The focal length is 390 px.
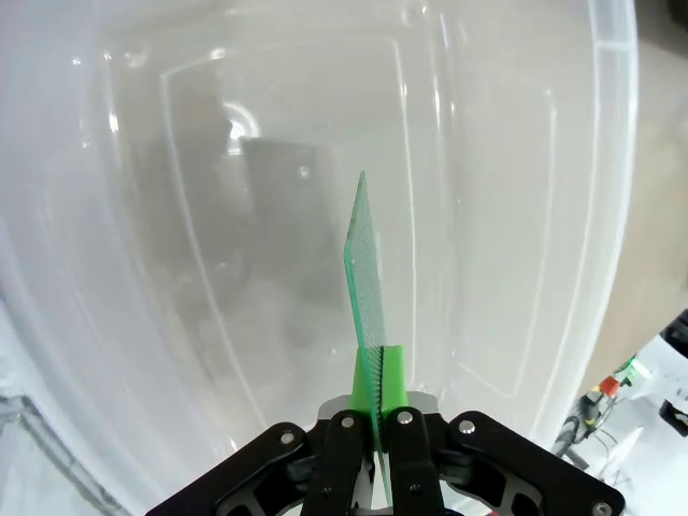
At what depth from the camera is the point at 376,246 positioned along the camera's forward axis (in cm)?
21.6

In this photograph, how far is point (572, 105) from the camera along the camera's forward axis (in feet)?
0.426

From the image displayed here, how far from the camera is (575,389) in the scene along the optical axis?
18.2 cm

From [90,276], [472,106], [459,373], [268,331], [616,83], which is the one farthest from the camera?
[459,373]

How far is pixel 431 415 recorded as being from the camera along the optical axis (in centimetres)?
11.7

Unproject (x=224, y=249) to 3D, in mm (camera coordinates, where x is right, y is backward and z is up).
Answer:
(-58, -183, 7)

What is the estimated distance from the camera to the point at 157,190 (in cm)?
15.9

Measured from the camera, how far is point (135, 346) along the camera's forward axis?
0.599ft

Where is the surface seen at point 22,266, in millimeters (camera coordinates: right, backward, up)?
(-155, -143, -1)

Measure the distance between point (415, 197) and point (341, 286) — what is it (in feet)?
0.213

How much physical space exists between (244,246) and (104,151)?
0.267ft

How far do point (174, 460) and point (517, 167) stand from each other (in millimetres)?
274

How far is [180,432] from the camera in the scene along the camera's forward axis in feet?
0.711

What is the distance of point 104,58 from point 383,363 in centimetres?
16.9

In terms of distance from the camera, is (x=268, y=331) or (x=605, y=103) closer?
(x=605, y=103)

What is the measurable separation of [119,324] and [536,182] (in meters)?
0.216

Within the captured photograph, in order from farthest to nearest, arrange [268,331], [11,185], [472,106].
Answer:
1. [268,331]
2. [472,106]
3. [11,185]

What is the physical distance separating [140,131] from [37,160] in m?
0.051

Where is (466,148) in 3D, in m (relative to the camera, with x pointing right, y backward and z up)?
(0.067, -0.200, 0.063)

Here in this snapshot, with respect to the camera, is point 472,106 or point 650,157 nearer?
point 472,106

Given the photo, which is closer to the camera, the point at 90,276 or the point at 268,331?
the point at 90,276

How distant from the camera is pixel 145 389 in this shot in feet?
0.638

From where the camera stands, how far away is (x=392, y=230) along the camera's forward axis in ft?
0.706
